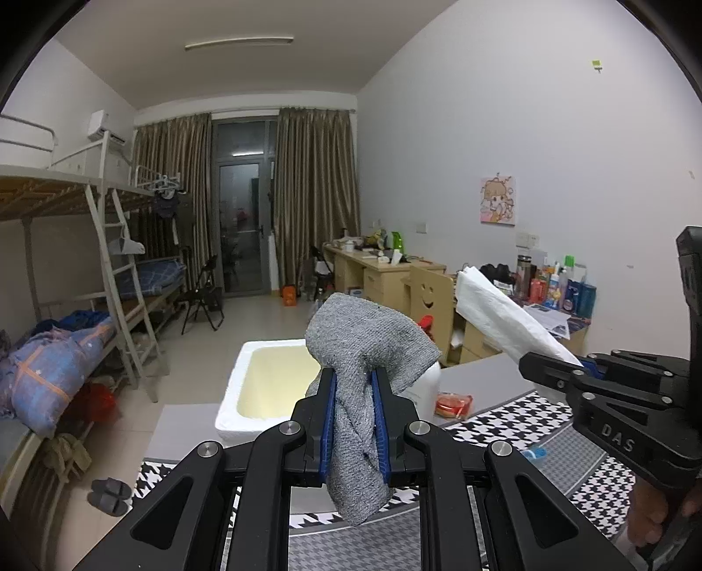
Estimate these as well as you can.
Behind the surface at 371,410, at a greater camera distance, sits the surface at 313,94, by 2.94 m.
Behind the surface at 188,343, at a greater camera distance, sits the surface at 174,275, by 0.42 m.
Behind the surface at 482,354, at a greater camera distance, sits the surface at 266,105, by 1.90 m.
